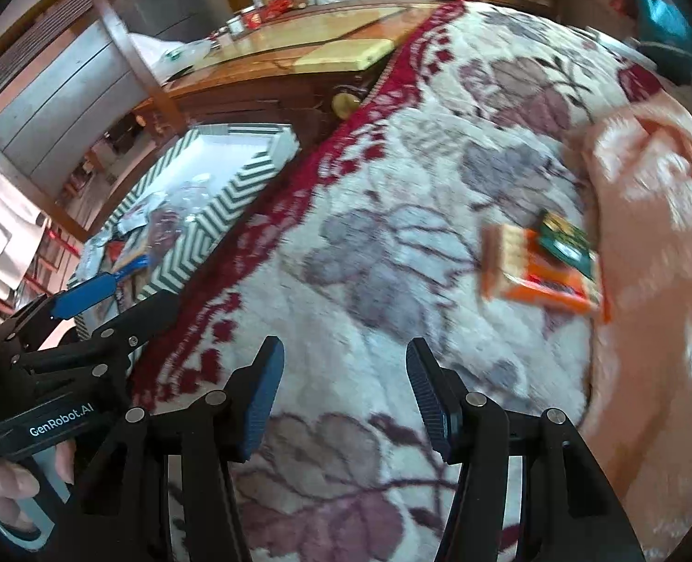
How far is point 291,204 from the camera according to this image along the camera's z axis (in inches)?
11.11

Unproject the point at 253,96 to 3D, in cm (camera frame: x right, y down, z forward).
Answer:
(-25.3, -50.5, 63.7)

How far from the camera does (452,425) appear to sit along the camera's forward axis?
2.69 inches

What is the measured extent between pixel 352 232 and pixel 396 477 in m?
0.192

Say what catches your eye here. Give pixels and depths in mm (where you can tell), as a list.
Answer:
- orange cracker pack (528, 271): 178 mm
- peach blanket (663, 215)
- flowered quilt (371, 275): 205 mm
- green-and-white striped box (218, 206): 241 mm
- small dark green packet (568, 243): 165 mm

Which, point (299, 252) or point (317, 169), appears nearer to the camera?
point (299, 252)

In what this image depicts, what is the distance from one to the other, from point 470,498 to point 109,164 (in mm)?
2755

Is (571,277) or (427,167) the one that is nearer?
(571,277)

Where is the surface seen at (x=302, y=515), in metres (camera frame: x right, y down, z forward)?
(-0.029, 0.162, 0.147)

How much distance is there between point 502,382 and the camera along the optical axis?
159mm

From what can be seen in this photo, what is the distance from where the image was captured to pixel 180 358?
0.229 metres

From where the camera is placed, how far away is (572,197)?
0.738 feet

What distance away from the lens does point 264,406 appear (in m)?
0.083

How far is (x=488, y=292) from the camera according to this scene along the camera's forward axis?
191 millimetres

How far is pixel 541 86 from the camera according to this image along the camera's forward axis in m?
0.252

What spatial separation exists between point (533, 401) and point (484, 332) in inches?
2.49

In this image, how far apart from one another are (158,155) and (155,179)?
16.7 cm

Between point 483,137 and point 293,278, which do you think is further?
point 483,137
